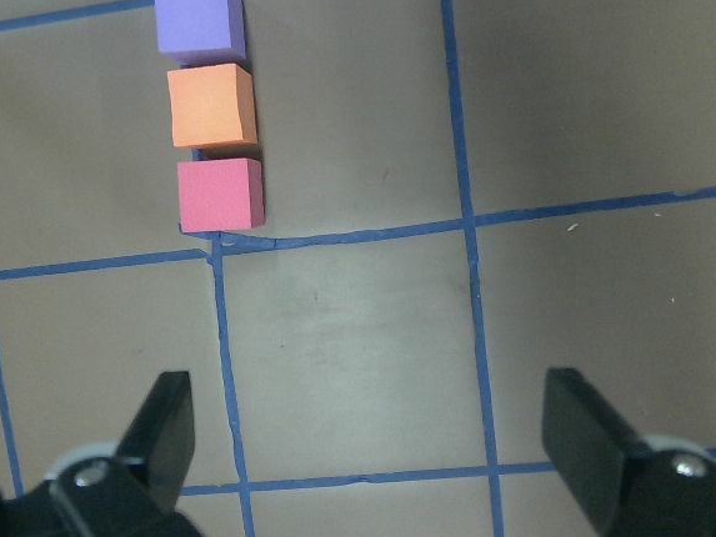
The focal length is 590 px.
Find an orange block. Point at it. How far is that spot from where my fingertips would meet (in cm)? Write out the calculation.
Where the fingertips would meet: pixel (368, 377), depth ≈ 15.9 cm
Orange block: pixel (211, 99), depth ≈ 47.4 cm
Forward = object depth − fingertip depth = 47.4 − 15.9 = 31.5 cm
Right of the fingertips ≈ -10.4 cm
Down from the fingertips ≈ -14.9 cm
Total distance = √(forward² + right² + down²) = √(31.5² + (-10.4)² + (-14.9)²) = 36.4 cm
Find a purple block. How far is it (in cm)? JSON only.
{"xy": [198, 6], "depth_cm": 46.3}
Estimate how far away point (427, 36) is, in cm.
51.1
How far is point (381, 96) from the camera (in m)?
0.521
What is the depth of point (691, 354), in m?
0.518
